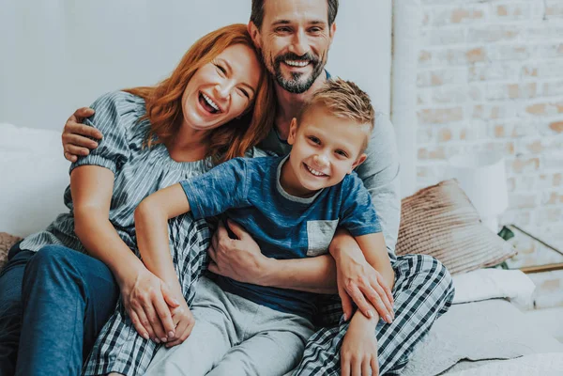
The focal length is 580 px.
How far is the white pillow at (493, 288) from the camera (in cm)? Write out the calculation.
Opposite edges: (453, 285), (535, 289)
True size ≈ 25.1 cm
Size in the image = √((535 − 453)² + (289 − 285)²) = 82 px
Distance from the camera = focal length × true size ÷ size in the image = 580 × 25.1 ÷ 82 = 177.5 cm
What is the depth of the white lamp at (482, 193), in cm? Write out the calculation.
Opposite edges: (448, 164), (498, 230)
True size ≈ 31.3 cm
Size in the image = √((498 − 448)² + (230 − 164)²) = 83 px
Distance from the camera = focal length × true size ÷ size in the image = 580 × 31.3 ÷ 83 = 218.7 cm
